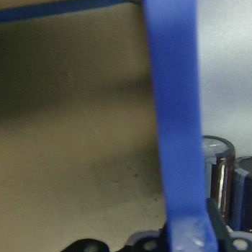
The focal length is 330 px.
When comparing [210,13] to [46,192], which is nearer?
[210,13]

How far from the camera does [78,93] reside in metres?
0.27

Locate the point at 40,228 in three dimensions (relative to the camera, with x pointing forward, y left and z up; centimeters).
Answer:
(30.8, 7.5, -9.0)

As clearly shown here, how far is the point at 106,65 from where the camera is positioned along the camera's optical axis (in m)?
0.26

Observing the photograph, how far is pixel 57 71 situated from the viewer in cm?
26.1

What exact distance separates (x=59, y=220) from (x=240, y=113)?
0.607 feet

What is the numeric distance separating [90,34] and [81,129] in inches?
3.05

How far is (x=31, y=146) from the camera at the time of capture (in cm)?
28.0

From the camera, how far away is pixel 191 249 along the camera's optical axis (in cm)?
10.6

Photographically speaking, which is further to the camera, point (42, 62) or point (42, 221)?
point (42, 221)

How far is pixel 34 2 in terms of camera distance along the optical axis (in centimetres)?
24.2

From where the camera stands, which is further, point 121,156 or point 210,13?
point 121,156

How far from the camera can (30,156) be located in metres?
0.28

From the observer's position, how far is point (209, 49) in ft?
0.84

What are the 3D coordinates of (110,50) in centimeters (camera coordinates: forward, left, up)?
(26.1, 1.2, 5.9)

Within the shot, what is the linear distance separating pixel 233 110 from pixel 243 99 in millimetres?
12

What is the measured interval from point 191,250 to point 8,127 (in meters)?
0.20

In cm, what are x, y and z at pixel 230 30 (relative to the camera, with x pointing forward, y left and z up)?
(25.1, -8.2, 7.5)

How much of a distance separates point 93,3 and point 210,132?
14.0 centimetres

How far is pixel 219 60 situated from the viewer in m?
0.26
